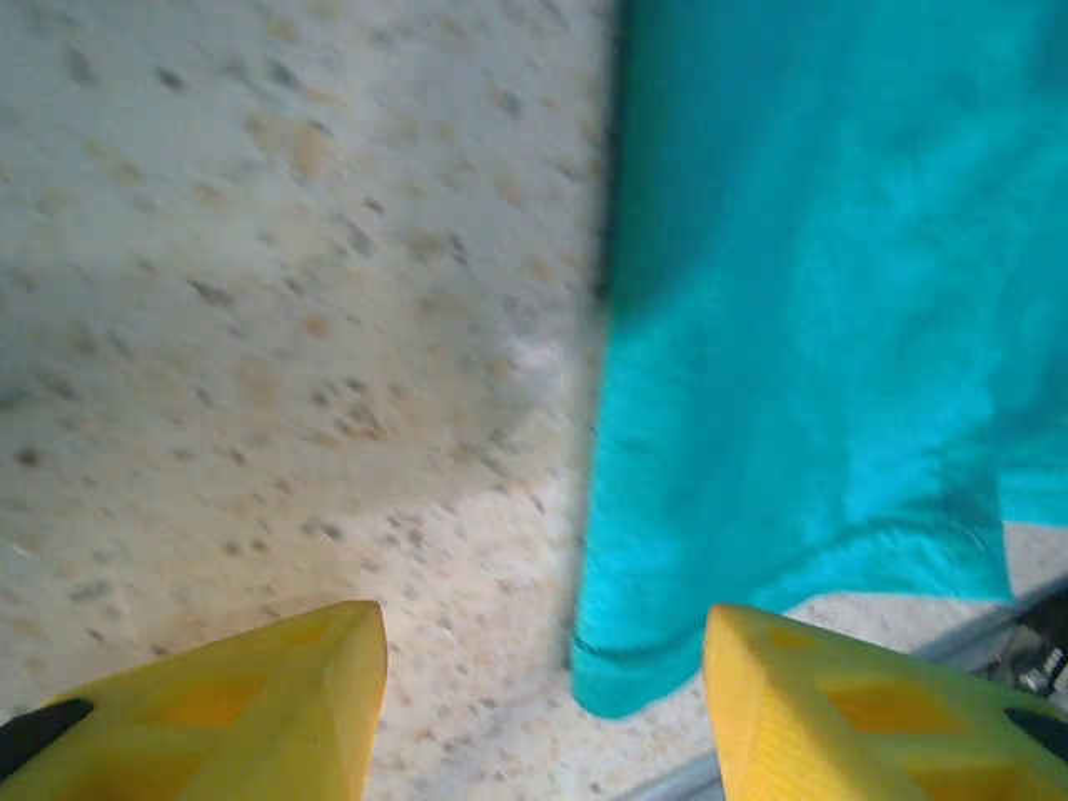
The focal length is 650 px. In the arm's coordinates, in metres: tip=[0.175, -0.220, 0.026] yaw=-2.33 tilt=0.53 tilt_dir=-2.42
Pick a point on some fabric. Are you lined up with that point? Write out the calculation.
Fabric: pixel (836, 399)
Going straight down, the gripper lands at: (483, 553)
Gap right in the image: about 0.073 m
Gap up in the image: about 0.014 m
Image right, in the arm's axes = (cos(yaw), sin(yaw)) = (cos(-2.33), sin(-2.33)) = (-0.688, -0.725)
Image up, in the arm's axes = (-sin(yaw), cos(yaw)) = (0.725, -0.688)
Move = gap right * image right + gap up * image up = 0.073 * (-0.688, -0.725) + 0.014 * (0.725, -0.688) = (-0.040, -0.063) m
New position = tip + move = (0.175, -0.220) + (-0.040, -0.063) = (0.135, -0.283) m
Length of the move = sqrt((-0.040)^2 + (-0.063)^2) = 0.075 m
Lined up (within 0.02 m)? 0.075 >= 0.02, so no
